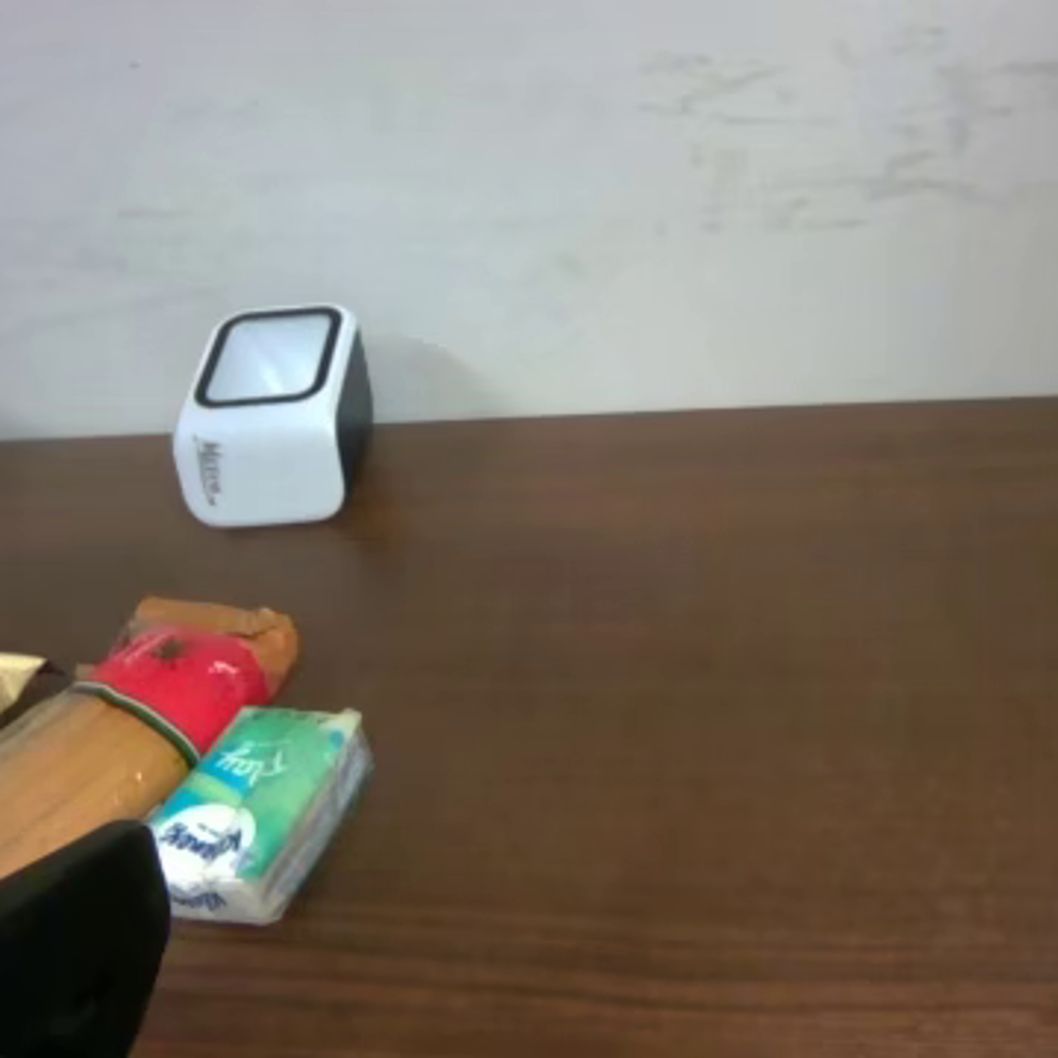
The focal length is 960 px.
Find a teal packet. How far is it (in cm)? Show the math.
Pixel: (254, 812)
Edge pixels: (184, 914), (316, 712)
Apparent size = √((316 - 184)² + (914 - 712)²) = 241 px
True size ≈ 7.5 cm
Depth = focal length × true size / apparent size = 960 × 7.5 / 241 = 29.9 cm
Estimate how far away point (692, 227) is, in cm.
57.5
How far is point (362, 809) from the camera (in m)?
0.341
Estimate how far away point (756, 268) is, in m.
0.584
